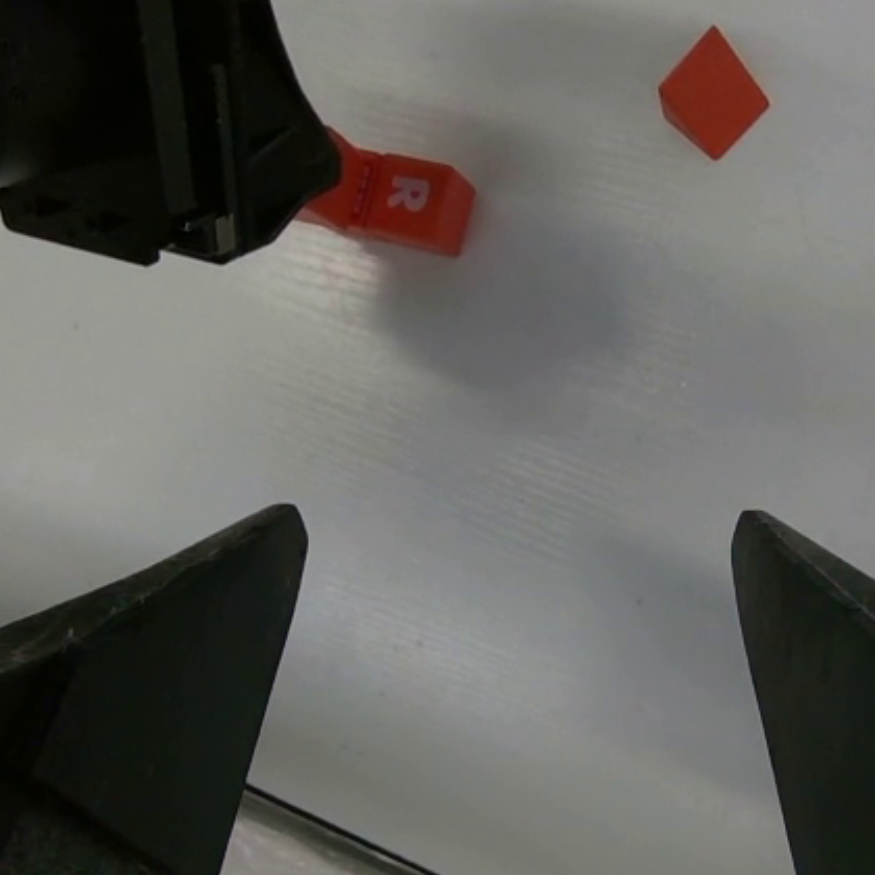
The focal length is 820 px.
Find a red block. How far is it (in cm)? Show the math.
Pixel: (715, 101)
Edge pixels: (681, 131), (743, 64)
Apparent span = sqrt((743 - 681)**2 + (131 - 64)**2) = 91 px
True span ~ 3.2 cm
Distance from the camera = focal length * true span / apparent span = 820 * 3.2 / 91 = 28.8 cm
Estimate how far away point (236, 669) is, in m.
0.12
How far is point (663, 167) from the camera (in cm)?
31.5
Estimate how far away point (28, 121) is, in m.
0.16
